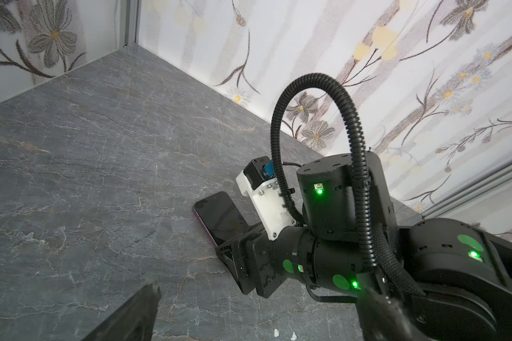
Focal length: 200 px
Question: I want to know how far the bare dark phone at pixel (x=221, y=219) is from the camera. Answer in cm.
Answer: about 33.7 cm

Question: Which way to the bare dark phone at pixel (x=221, y=219) from the tool tip, left or right?
Answer: left

